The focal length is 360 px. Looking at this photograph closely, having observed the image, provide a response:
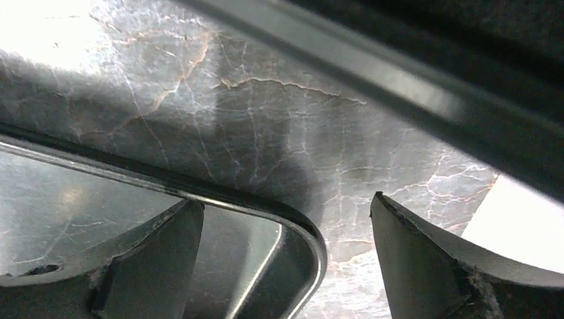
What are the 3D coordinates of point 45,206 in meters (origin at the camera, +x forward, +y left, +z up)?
(0.150, 0.099, -0.020)

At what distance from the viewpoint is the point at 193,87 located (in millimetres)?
127

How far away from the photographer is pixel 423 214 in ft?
0.565

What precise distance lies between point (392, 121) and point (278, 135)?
46mm

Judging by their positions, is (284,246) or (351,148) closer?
(351,148)

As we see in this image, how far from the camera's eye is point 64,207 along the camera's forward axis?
5.92 inches

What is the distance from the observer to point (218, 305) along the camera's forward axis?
19.7cm

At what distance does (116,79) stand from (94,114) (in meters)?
0.017

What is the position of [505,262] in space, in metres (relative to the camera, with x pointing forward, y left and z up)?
(0.079, -0.051, -0.023)

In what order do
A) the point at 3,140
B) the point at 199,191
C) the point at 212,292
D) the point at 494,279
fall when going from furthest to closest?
1. the point at 212,292
2. the point at 199,191
3. the point at 3,140
4. the point at 494,279

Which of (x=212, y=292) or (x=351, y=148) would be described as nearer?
(x=351, y=148)

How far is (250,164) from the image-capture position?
14.7 centimetres

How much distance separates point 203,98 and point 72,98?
45mm

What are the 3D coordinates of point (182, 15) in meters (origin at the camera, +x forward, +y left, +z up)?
(0.113, 0.031, 0.046)

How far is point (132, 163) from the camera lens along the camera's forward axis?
132 millimetres

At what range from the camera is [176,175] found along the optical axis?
0.142 metres

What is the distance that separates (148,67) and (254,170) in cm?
5.6

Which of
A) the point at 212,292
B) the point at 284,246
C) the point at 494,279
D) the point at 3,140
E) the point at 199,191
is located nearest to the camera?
the point at 494,279

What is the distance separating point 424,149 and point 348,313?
12.0 cm

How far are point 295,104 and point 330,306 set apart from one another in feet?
0.439

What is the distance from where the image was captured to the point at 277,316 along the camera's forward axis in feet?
0.576

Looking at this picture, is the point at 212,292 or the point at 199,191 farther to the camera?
the point at 212,292

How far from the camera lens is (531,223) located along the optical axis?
0.187 m
